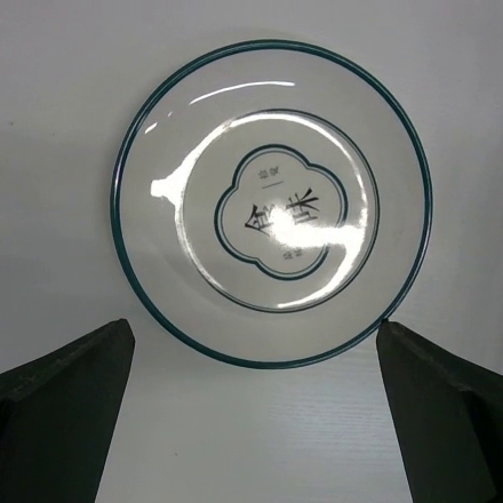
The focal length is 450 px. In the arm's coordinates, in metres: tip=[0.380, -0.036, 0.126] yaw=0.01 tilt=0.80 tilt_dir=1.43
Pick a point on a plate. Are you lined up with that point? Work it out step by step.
Plate: pixel (272, 188)
Spot straight below the gripper: (230, 291)
Offset right in the image ≈ 0.025 m
Offset up in the image ≈ 0.060 m
Image right, in the arm's axes = (cos(yaw), sin(yaw)) = (cos(0.01), sin(0.01)) = (1.000, 0.010)
Image up, in the arm's axes = (-sin(yaw), cos(yaw)) = (-0.010, 1.000)
Move = offset right · image right + offset up · image up = 0.025 · (1.000, 0.010) + 0.060 · (-0.010, 1.000) = (0.024, 0.060) m
Target = tip + move = (0.380, -0.036) + (0.024, 0.060) = (0.404, 0.024) m
Length of the move = √(0.024² + 0.060²) = 0.065 m
Lined up (within 0.02 m)? 0.065 ≥ 0.02, so no
